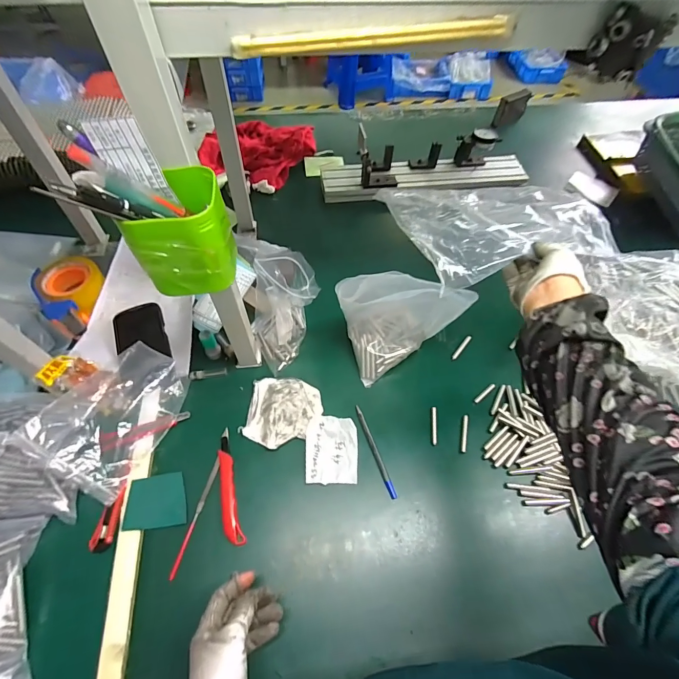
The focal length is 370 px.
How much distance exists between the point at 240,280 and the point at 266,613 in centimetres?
46.0

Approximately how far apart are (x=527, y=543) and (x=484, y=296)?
0.39 m

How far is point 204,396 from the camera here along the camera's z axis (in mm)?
577

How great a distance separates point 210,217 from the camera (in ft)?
0.93

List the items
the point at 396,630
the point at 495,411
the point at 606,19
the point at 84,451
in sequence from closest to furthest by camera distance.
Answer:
the point at 606,19 → the point at 396,630 → the point at 84,451 → the point at 495,411

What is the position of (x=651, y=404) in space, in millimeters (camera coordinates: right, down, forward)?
(245, 51, 288)

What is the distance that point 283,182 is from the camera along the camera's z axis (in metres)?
0.89

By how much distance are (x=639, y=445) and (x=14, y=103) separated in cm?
87.7

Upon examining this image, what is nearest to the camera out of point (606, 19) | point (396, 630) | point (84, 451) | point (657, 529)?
point (657, 529)

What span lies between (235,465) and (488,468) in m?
0.37

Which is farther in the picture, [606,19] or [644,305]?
[644,305]

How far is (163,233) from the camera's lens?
27.6 centimetres

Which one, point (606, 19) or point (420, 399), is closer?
point (606, 19)

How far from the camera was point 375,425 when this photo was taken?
56.0 centimetres

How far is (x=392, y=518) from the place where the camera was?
49.5 centimetres

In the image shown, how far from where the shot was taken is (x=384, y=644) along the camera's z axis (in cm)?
42.6

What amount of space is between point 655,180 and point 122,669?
1.34 meters

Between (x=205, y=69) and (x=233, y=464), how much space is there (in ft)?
1.87

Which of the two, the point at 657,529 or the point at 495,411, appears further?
the point at 495,411

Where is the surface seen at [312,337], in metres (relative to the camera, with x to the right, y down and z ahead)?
(-0.047, -0.003, 0.635)

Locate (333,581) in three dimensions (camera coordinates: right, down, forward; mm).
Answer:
(-8, 300, 455)

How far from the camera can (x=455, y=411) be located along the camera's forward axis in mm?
575

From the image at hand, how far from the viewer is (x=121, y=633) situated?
0.43 metres
